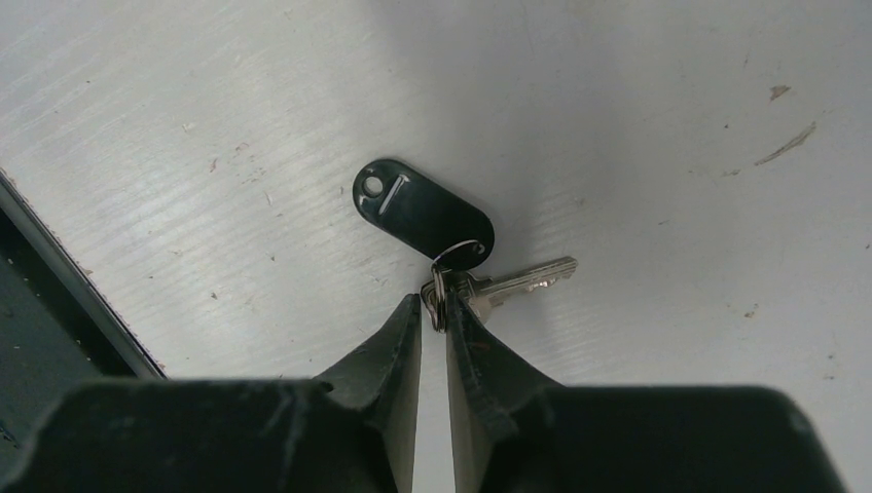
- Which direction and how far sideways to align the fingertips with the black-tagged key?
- Left: 5 millimetres.
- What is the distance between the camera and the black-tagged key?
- 140 millimetres.
